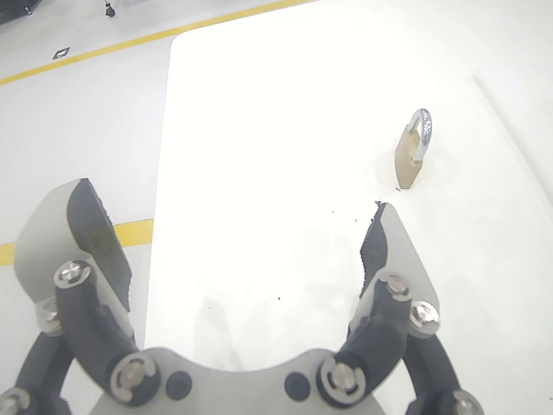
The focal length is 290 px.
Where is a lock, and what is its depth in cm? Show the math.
Position in the image: (411, 155)
Edge pixels: (399, 187), (424, 109)
Size in the image = sqrt((424 - 399)**2 + (187 - 109)**2) = 82 px
Actual size ~ 6.8 cm
Distance from the camera = focal length * actual size / size in the image = 290 * 6.8 / 82 = 24.0 cm
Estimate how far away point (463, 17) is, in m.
0.350
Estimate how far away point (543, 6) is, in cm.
33.3
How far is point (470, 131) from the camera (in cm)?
26.2
